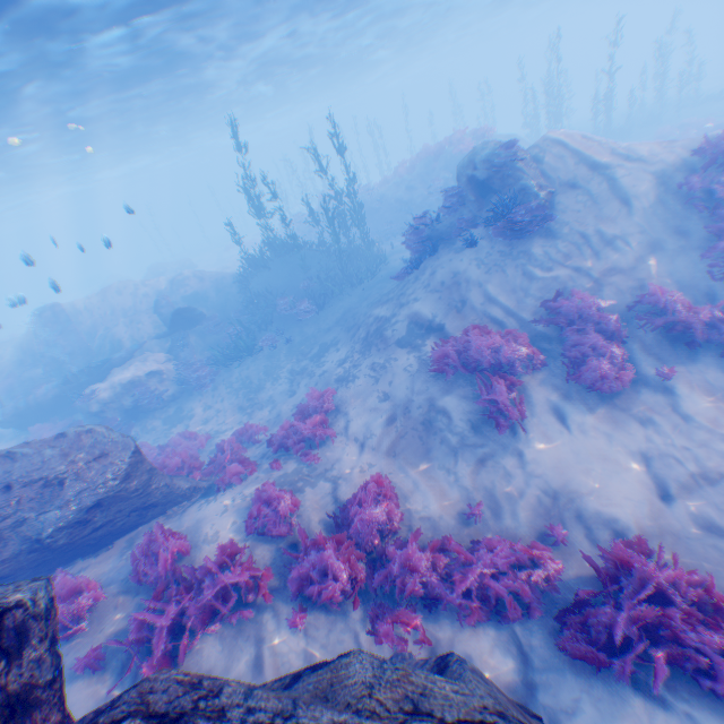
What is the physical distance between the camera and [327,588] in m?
5.80

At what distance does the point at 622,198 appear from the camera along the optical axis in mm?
10133

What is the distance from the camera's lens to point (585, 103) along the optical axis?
187ft

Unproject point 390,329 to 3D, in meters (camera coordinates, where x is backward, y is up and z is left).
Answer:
(-12.16, 1.08, -0.97)

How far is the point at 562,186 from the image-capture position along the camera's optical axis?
11.1m

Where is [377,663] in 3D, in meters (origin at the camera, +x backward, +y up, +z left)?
(-3.93, -3.27, -0.17)

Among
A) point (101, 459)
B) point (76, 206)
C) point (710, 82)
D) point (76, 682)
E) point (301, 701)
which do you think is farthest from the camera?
point (76, 206)

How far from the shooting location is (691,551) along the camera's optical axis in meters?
5.73

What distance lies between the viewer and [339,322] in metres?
16.4

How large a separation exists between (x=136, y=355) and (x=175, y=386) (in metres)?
3.21

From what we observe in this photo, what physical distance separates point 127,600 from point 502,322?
10195mm

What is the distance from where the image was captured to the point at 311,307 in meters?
18.3

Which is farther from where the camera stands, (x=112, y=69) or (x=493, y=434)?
(x=112, y=69)

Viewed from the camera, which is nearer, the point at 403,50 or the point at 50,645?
the point at 50,645

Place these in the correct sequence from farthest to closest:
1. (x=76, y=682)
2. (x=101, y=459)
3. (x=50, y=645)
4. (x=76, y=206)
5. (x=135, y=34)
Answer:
(x=76, y=206), (x=135, y=34), (x=101, y=459), (x=76, y=682), (x=50, y=645)

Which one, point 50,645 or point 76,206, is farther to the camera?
point 76,206

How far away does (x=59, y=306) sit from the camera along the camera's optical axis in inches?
844

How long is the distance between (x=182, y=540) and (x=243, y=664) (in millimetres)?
2429

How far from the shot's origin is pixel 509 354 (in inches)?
345

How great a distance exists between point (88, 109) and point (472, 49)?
63.9 meters

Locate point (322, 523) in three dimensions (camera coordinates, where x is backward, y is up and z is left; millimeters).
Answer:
(-7359, -3277, 793)

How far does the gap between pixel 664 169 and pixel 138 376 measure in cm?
2092

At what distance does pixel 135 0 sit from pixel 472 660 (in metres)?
21.3
